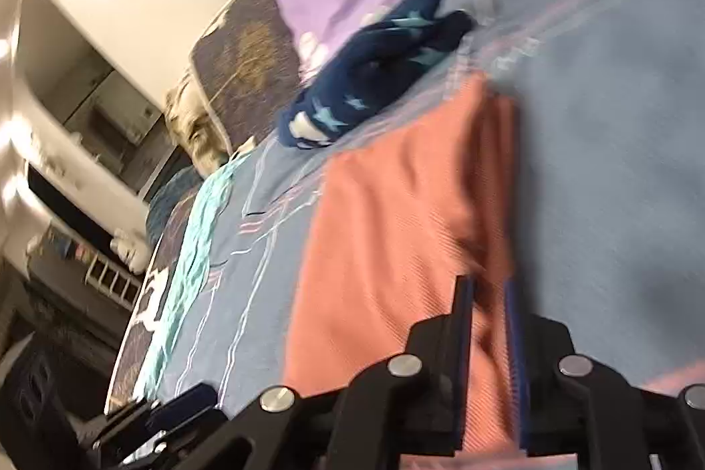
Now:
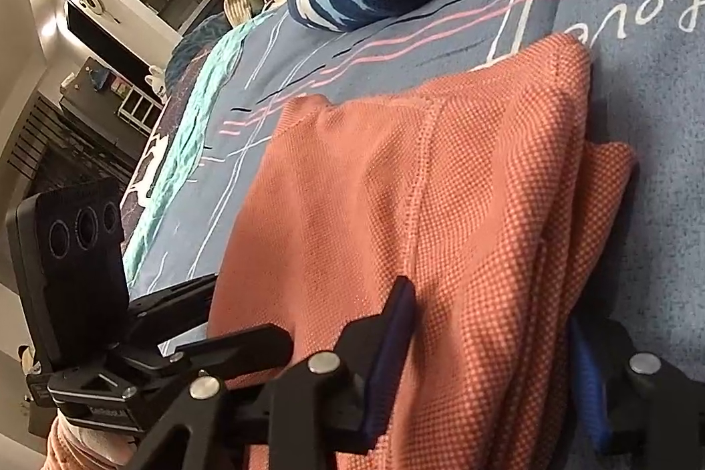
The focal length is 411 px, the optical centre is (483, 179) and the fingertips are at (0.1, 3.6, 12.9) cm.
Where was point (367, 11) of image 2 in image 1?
[361, 109]
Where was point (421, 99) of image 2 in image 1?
[424, 123]
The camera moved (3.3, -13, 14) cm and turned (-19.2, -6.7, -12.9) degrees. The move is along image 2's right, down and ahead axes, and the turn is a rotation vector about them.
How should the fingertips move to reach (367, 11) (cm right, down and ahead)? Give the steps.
In image 1: (361, 109)
Lens distortion: too large to triangulate
Depth by eye ~ 29.3 cm
Right of the camera ~ -9.1 cm
Down from the camera ~ -13.2 cm
From the fingertips = (right, down, depth) - fingertips = (-9.1, -13.2, 29.3) - (0.1, 3.6, 12.9) = (-9.2, -16.8, 16.4) cm
Between the fingers? no
